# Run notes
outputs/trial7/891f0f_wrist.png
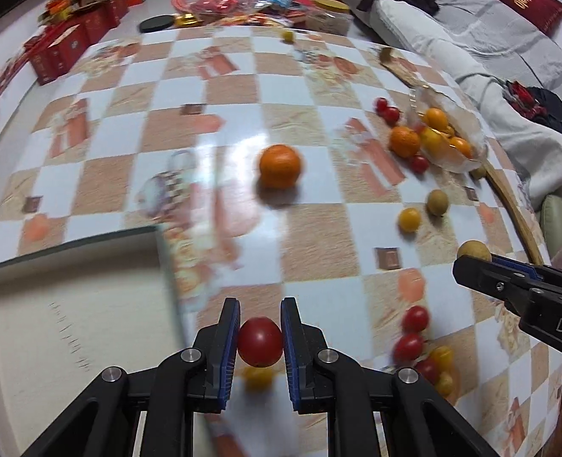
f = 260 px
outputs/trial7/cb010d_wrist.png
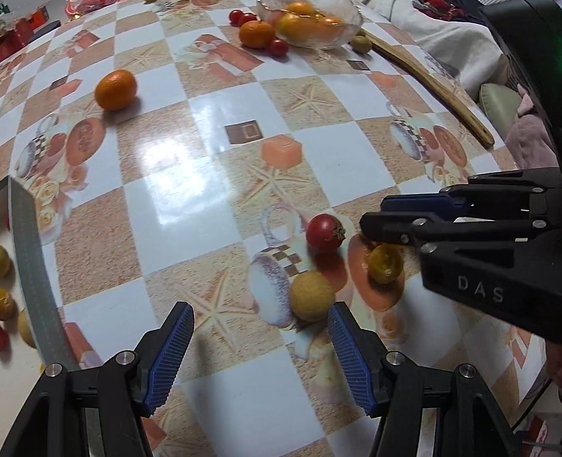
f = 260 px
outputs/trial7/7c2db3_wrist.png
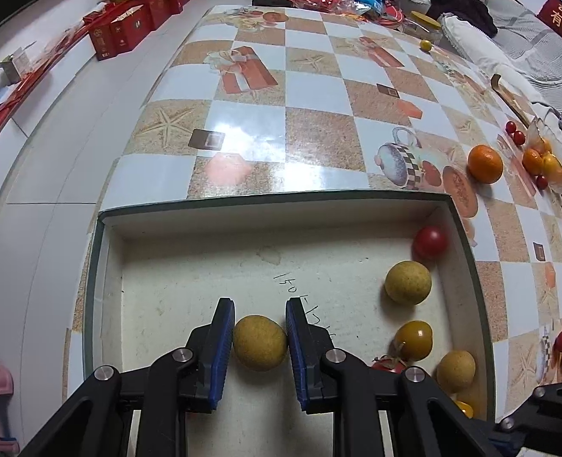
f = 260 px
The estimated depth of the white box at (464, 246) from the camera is 13.3 cm.
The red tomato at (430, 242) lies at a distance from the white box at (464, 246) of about 2.3 cm.
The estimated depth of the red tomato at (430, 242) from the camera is 14.7 cm.
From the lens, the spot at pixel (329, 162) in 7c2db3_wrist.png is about 18.9 cm away.
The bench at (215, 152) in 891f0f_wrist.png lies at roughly 23.3 cm from the camera.
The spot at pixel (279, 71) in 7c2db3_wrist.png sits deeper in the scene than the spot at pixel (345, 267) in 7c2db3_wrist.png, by 9.1 cm.
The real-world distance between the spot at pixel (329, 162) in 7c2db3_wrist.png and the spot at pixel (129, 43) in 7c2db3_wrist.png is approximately 192.4 cm.
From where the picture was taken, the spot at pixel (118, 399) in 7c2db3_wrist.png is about 5.5 cm away.
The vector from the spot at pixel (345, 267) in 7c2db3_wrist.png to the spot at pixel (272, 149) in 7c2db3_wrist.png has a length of 10.1 cm.
